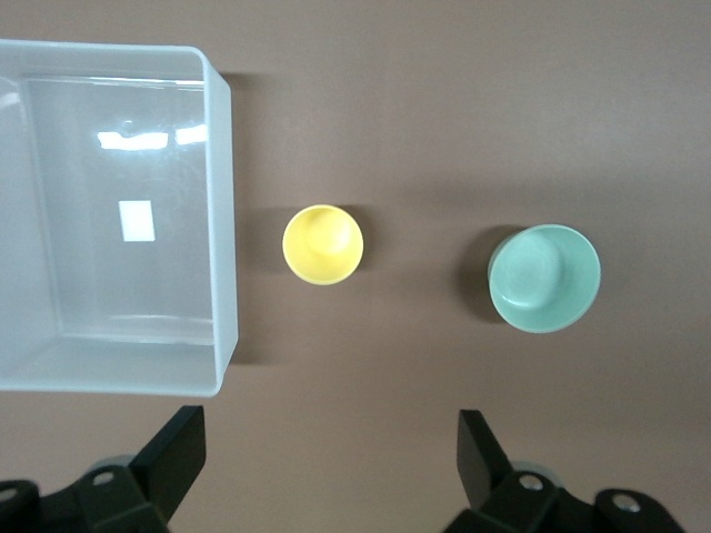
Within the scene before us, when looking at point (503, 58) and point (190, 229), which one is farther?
point (190, 229)

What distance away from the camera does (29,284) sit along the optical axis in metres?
0.476

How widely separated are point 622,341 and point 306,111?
1.535ft

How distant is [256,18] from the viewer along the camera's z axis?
0.440 meters

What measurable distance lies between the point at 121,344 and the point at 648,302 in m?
0.638

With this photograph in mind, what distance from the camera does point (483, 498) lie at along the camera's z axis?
11.5 cm

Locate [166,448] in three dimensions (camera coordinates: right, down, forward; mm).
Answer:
(-55, 50, 121)

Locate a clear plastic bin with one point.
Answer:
(222, 222)

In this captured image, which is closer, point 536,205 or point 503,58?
point 503,58

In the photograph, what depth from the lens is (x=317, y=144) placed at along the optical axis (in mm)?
472

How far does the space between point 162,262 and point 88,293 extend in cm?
10.0

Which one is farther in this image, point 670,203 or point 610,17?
point 670,203

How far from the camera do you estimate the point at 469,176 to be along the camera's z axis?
48.0cm

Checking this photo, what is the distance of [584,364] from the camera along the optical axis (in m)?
0.537

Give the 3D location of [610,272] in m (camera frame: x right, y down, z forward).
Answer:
(0.299, 0.002, 0.509)

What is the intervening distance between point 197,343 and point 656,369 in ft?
1.883

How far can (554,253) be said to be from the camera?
1.640 feet

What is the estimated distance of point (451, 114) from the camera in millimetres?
464
